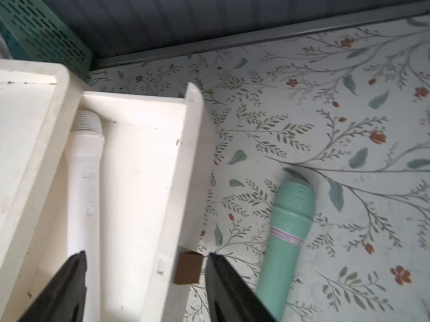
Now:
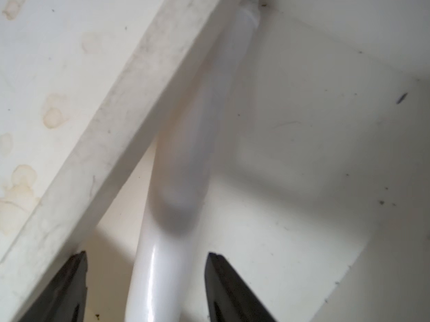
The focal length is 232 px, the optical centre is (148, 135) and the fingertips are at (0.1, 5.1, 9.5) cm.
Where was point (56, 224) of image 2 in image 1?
[2, 248]
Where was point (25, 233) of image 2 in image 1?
out of view
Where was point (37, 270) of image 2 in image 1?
out of view
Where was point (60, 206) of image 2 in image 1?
[3, 240]
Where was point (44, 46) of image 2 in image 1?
[0, 181]
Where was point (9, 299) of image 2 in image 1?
out of view
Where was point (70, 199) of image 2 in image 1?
[7, 235]
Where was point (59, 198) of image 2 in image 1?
[3, 237]
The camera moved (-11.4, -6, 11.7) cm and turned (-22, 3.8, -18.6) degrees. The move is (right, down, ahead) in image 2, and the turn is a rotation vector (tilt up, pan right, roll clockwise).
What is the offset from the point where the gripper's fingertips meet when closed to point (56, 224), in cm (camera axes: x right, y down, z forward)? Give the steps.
In image 1: (2, 248)
Lens distortion: small, but non-square pixels can throw off triangulation
Depth ~ 8.0 cm
Right of the camera ~ -3.2 cm
Down from the camera ~ 2.9 cm
Offset = (right, down, depth) - fingertips = (-3.2, 2.9, 8.0) - (0.1, 5.1, 9.5) = (-3.3, -2.2, -1.5) cm
Between the fingers? no
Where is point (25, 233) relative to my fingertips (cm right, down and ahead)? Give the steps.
In image 1: out of view, so can't triangulate
Depth ~ 8.3 cm
Right of the camera ~ -4.4 cm
Down from the camera ~ 3.3 cm
Offset = (right, down, depth) - fingertips = (-4.4, 3.3, 8.3) - (0.1, 5.1, 9.5) = (-4.5, -1.8, -1.2) cm
Between the fingers? no
